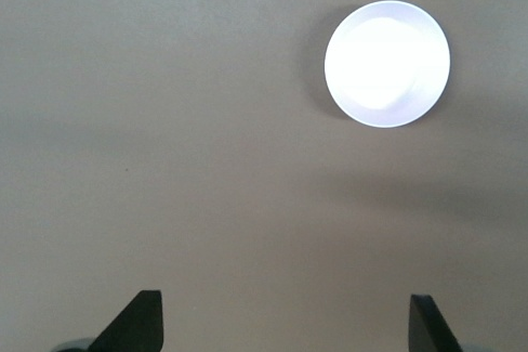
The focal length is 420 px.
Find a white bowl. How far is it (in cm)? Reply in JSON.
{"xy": [387, 60], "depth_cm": 43.5}
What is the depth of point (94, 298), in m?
0.532
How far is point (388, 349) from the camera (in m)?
0.528
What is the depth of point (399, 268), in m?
0.499
